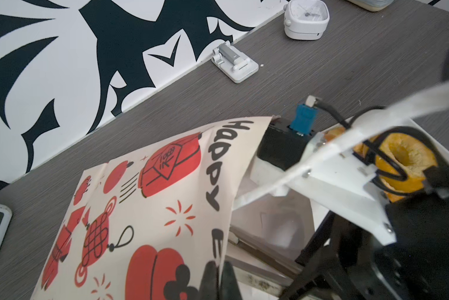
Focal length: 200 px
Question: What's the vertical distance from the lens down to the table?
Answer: 31.2 centimetres.

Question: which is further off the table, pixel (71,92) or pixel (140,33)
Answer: Pixel (140,33).

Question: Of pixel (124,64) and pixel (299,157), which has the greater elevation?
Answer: Pixel (299,157).

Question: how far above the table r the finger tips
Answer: 20.7 centimetres.

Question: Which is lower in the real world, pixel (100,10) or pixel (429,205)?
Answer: Pixel (100,10).

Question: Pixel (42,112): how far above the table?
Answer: 6.4 centimetres.

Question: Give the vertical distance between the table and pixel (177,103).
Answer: 0.0 centimetres.

